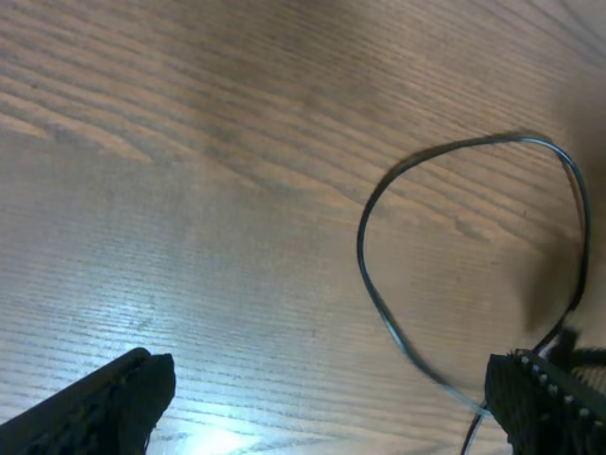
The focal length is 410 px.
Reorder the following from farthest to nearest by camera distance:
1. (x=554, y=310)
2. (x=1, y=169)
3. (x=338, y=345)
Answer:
(x=554, y=310) > (x=338, y=345) > (x=1, y=169)

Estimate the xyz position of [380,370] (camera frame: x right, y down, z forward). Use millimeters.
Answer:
(64, 117, 332)

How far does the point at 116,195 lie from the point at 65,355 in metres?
0.110

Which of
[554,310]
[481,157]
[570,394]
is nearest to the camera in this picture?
[570,394]

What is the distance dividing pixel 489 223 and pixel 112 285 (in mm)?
301

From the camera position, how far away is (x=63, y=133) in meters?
0.270

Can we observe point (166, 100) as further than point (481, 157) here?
No

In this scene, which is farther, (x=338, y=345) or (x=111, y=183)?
(x=338, y=345)

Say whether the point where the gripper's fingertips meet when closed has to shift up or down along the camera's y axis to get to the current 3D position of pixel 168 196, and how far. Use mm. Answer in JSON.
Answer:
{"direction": "up", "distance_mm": 55}

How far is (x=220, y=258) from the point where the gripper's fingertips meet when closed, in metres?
0.212

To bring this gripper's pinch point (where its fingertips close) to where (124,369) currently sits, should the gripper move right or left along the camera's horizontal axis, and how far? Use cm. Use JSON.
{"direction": "left", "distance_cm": 4.2}

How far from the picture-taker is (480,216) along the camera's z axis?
347 mm

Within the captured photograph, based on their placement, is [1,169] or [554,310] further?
[554,310]

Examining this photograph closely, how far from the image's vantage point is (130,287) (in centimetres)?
28.4

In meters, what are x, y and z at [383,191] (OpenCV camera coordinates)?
(0.064, -0.029, 0.324)

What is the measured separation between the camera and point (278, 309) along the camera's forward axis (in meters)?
0.309

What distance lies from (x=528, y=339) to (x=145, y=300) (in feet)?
1.087

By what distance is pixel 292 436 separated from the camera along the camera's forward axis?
31.7cm

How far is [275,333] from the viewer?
309mm

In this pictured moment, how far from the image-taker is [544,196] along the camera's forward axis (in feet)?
1.192

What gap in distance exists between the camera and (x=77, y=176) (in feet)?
0.896

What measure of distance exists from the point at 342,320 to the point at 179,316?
12.1 centimetres

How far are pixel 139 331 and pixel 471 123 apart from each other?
0.306 m

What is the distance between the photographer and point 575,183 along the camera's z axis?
0.371 metres

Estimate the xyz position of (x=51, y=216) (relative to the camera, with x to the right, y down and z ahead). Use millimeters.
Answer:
(-159, -7, 271)

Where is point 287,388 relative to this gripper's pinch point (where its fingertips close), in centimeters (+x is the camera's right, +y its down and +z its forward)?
(-1.8, 8.9, 21.8)

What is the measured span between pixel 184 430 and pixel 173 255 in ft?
0.411
